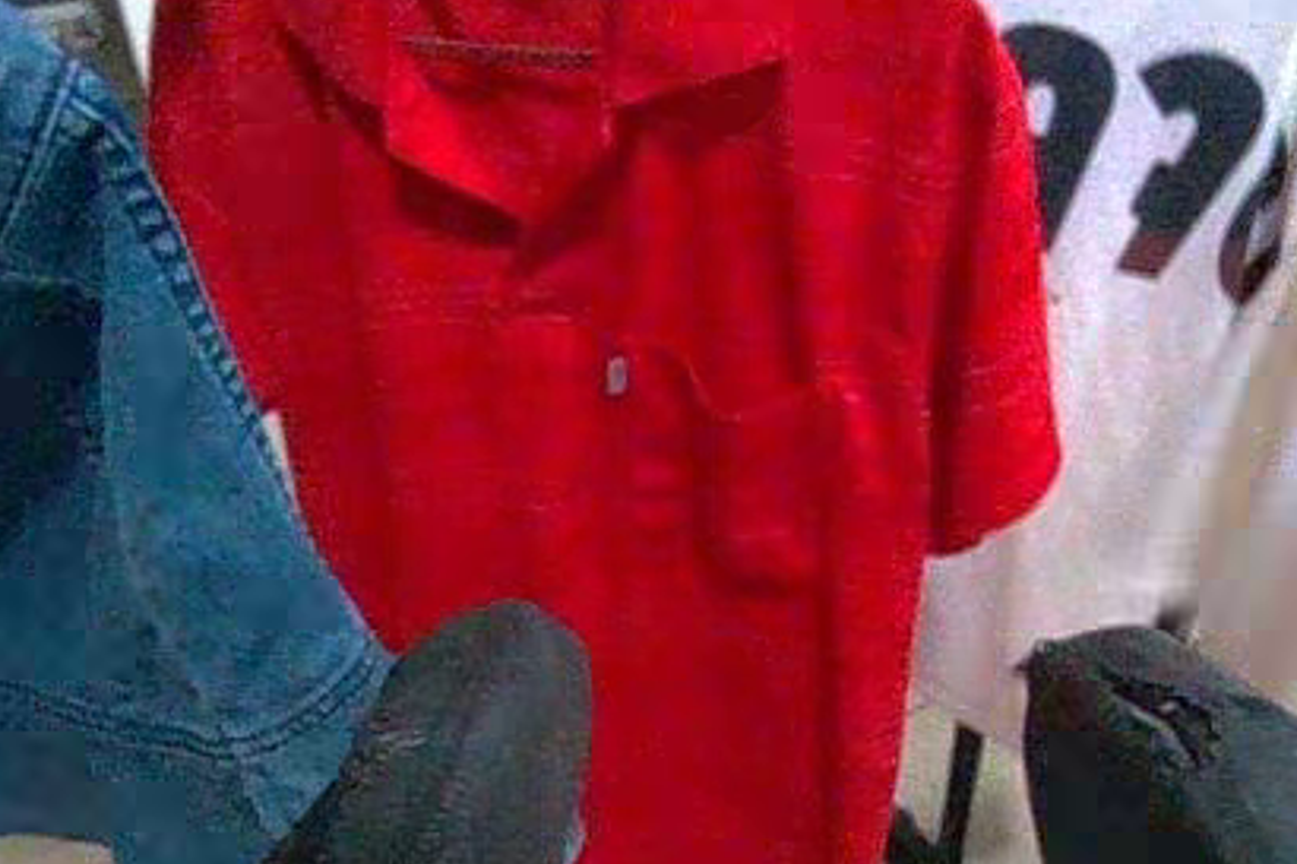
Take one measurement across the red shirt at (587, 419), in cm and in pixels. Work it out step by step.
Actual span: about 34.0 cm
Opposite edges: (283, 419), (1051, 419)
Span in the image = 1051 - 283 = 768 px
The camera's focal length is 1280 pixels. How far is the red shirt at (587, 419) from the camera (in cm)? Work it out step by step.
Distance = focal length * actual span / span in the image = 1280 * 34.0 / 768 = 56.7 cm
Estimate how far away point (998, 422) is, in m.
0.502
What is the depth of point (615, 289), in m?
0.513
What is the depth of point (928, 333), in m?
0.493
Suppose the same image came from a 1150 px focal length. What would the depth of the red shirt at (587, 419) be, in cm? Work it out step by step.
Distance = focal length * actual span / span in the image = 1150 * 34.0 / 768 = 50.9 cm
